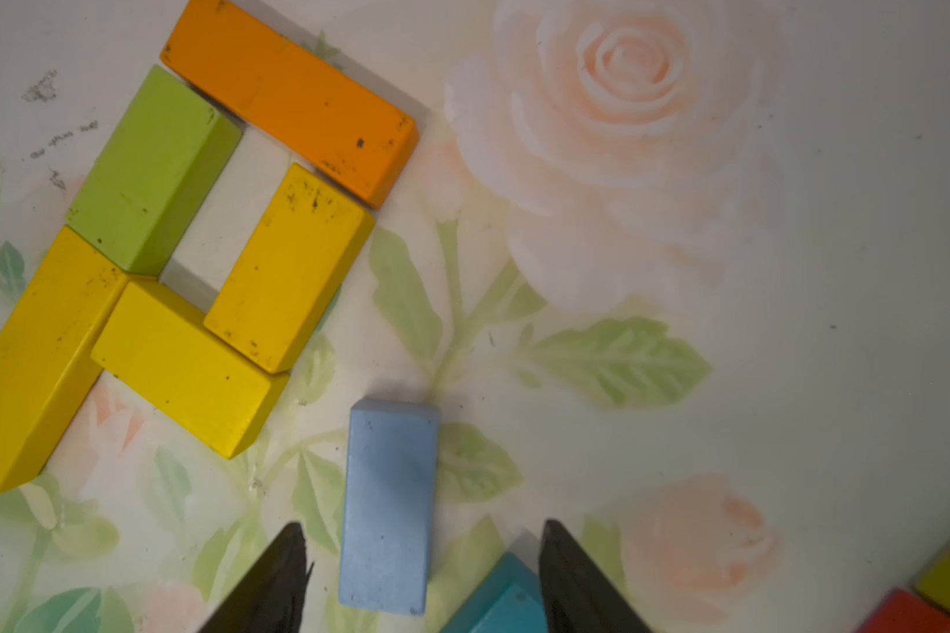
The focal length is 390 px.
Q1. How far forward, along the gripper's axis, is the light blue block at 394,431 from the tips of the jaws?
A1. 3.4 cm

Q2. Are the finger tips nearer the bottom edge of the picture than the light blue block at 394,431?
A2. Yes

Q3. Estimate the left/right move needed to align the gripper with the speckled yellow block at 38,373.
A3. Left by 13.9 cm

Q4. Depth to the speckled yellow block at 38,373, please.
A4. 14.0 cm

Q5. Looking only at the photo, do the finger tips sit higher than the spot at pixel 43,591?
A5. Yes

